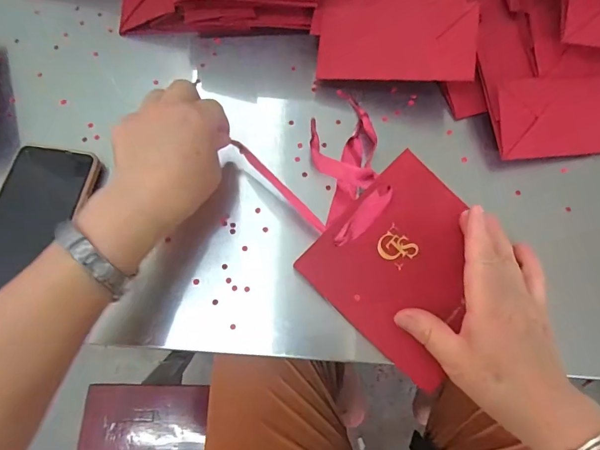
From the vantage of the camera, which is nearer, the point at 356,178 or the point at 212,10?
the point at 356,178

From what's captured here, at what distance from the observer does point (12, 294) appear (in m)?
0.21

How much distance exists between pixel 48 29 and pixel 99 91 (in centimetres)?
10.4

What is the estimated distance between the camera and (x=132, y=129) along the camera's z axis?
0.896ft

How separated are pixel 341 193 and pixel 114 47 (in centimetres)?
29.1

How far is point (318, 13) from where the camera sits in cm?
37.5

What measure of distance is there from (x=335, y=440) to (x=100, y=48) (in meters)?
0.51

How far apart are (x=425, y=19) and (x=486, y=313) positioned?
0.853 ft

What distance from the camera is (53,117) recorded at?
36.9 cm

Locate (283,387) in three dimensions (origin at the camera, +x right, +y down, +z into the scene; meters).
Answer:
(-0.020, 0.187, 0.437)

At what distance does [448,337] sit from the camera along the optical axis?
0.28 meters

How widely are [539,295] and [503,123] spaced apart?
0.494 ft

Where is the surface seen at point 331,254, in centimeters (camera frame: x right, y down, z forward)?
(2.6, 2.4, 31.3)

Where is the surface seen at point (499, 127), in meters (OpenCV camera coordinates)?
(0.177, -0.087, 0.343)

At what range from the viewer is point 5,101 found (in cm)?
38.7

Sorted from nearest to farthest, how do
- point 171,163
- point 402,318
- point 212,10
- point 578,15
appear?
1. point 171,163
2. point 402,318
3. point 578,15
4. point 212,10

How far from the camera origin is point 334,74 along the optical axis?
363 millimetres

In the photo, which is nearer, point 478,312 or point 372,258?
point 478,312

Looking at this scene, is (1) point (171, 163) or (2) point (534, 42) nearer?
(1) point (171, 163)

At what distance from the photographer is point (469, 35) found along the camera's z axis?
34.0 cm

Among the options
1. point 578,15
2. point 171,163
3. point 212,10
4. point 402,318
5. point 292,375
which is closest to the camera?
point 171,163

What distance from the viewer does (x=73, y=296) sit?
24.0 cm

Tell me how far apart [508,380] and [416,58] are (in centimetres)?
26.9
